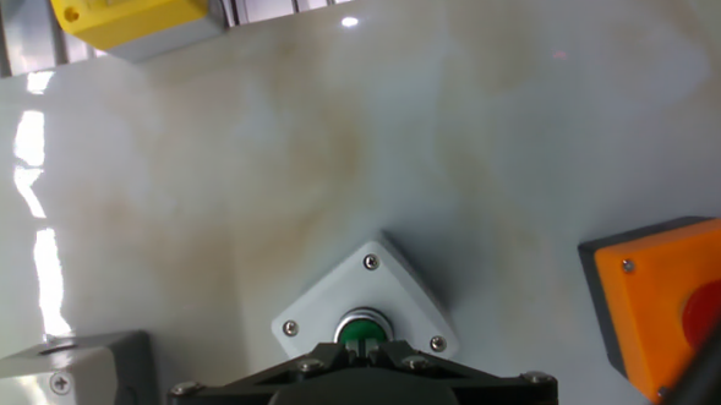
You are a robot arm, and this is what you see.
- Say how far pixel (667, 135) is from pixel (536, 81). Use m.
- Around 0.084 metres
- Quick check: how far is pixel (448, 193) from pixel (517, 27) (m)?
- Around 0.110 metres
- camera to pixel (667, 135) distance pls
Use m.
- Around 0.328 metres
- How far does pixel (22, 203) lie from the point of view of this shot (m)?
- Around 0.363 metres
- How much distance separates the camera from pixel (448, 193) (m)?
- Around 0.340 metres
